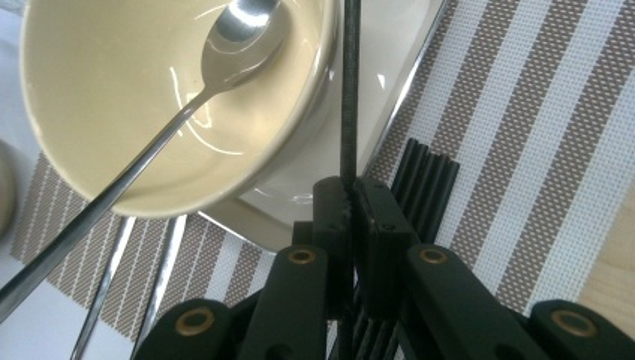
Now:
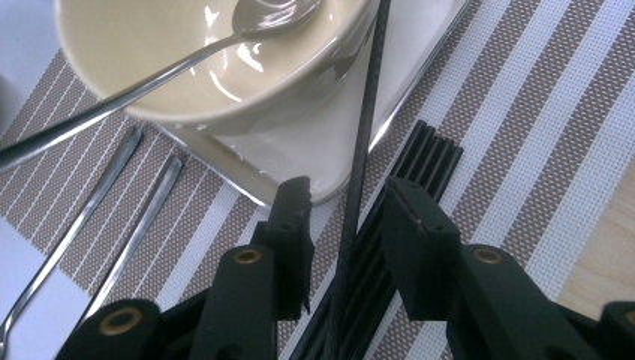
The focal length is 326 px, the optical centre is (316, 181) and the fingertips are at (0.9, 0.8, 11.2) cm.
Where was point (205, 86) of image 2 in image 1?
[192, 145]
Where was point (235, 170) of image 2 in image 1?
[236, 216]
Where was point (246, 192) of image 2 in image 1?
[248, 240]
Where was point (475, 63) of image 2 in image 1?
[462, 65]
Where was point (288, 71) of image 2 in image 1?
[269, 110]
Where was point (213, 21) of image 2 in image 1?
[183, 77]
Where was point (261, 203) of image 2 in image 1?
[265, 249]
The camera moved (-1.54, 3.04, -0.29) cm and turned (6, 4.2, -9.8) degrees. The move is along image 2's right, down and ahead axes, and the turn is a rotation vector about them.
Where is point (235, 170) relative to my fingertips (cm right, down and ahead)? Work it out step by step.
Same point in image 1: (236, 216)
Lens distortion: small
Corrected for the turn = (236, 216) rotated by (-6, -4.2, 9.8) degrees = (201, 235)
Disparity in y = 235 − 170 = 65 px
Pixels from centre = 235 − 181 = 54 px
Depth = (focal length × move down − pixels from centre × move ahead) / disparity = (326 × 3.04 − 54 × (-0.29)) / 65 = (991.04 − (-15.66)) / 65 = 1006.7 / 65 = 15.5 cm
Right of the camera = (x − centre x) × depth / focal length = (235 − 316) × 15.5 / 326 = -3.9 cm
Down from the camera = (y − centre y) × depth / focal length = (170 − 181) × 15.5 / 326 = -0.5 cm
Offset = (right, down, depth) − fingertips = (-3.9, -0.5, 15.5) − (0.9, 0.8, 11.2) = (-4.8, -1.3, 4.3) cm
Between the fingers? no
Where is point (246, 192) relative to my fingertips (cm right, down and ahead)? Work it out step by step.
Same point in image 1: (248, 240)
Lens distortion: small
Corrected for the turn = (248, 240) rotated by (-6, -4.2, 9.8) degrees = (208, 262)
Disparity in y = 262 − 192 = 70 px
Pixels from centre = 262 − 181 = 81 px
Depth = (focal length × move down − pixels from centre × move ahead) / disparity = (326 × 3.04 − 81 × (-0.29)) / 70 = (991.04 − (-23.49)) / 70 = 1014.53 / 70 = 14.5 cm
Right of the camera = (x − centre x) × depth / focal length = (246 − 316) × 14.5 / 326 = -3.1 cm
Down from the camera = (y − centre y) × depth / focal length = (192 − 181) × 14.5 / 326 = 0.5 cm
Offset = (right, down, depth) − fingertips = (-3.1, 0.5, 14.5) − (0.9, 0.8, 11.2) = (-4.0, -0.3, 3.3) cm
Between the fingers? no
